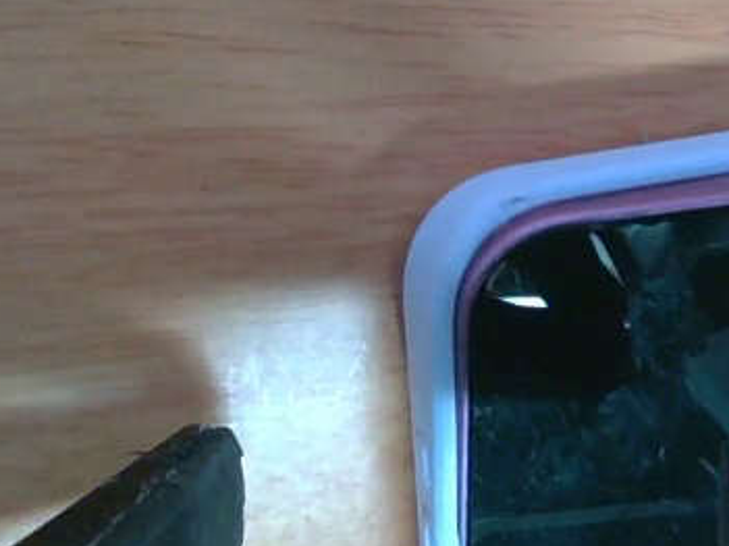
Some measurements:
Operator: Range to the pale blue phone case at [435, 378]?
Options: 0.098 m | 0.171 m | 0.057 m | 0.032 m
Robot: 0.098 m
Operator: From the camera, how far is the dark phone at [649, 420]?
Options: 0.066 m | 0.024 m | 0.039 m | 0.110 m
Robot: 0.110 m
Operator: Tell me the distance from the viewpoint to the spot at [574, 25].
Options: 0.158 m | 0.099 m
Robot: 0.099 m
Operator: Depth of the spot at [175, 468] from the viewer?
Options: 0.146 m | 0.089 m | 0.242 m
Robot: 0.089 m
Operator: Camera distance of the spot at [79, 339]?
Options: 0.057 m | 0.097 m | 0.163 m | 0.034 m
Robot: 0.097 m
Operator: From where this photo was taken, how far away is the spot at [516, 324]?
Options: 0.096 m | 0.179 m
Robot: 0.096 m
